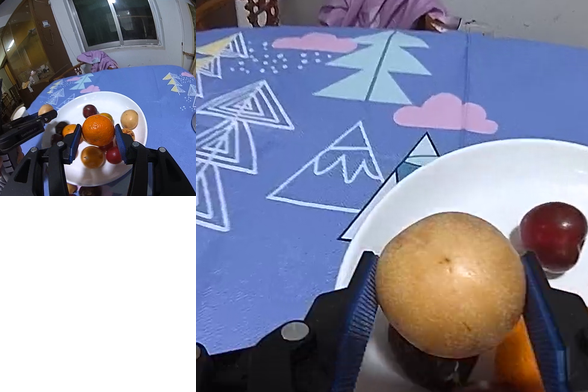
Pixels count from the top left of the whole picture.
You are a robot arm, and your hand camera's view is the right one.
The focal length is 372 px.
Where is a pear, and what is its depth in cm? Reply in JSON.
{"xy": [449, 285], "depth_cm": 9.4}
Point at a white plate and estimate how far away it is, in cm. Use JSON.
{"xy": [573, 165], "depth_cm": 25.2}
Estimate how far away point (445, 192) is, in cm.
22.1
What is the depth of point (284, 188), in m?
0.237
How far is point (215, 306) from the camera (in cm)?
16.9
